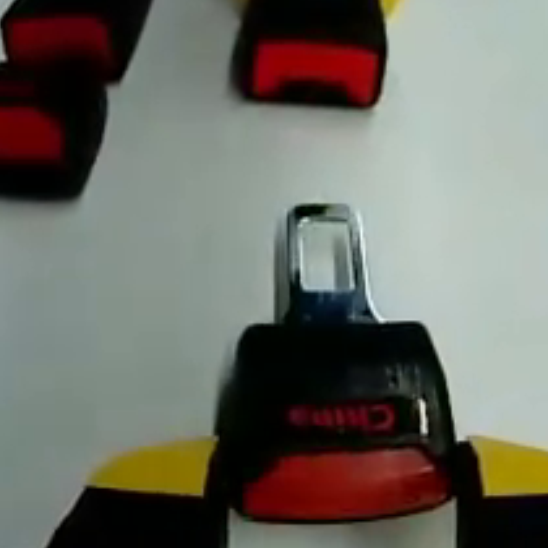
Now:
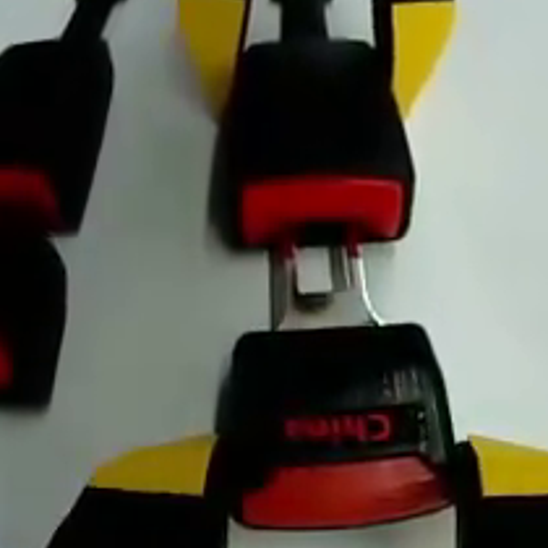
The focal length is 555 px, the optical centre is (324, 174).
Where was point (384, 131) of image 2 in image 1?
[370, 19]
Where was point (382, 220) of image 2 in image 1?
[361, 86]
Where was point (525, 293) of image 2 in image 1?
[481, 150]
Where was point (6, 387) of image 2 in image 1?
[56, 163]
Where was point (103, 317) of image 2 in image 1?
[135, 140]
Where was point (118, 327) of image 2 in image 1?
[147, 147]
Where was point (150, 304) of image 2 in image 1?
[174, 132]
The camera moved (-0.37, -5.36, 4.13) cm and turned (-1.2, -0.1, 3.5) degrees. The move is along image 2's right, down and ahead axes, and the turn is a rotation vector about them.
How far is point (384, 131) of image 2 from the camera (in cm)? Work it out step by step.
Same point in image 1: (370, 19)
Lens distortion: too large to triangulate
Depth by eye ~ 15.7 cm
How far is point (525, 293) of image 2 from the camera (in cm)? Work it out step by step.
Same point in image 1: (481, 150)
Lens distortion: too large to triangulate
Depth by eye ~ 16.1 cm
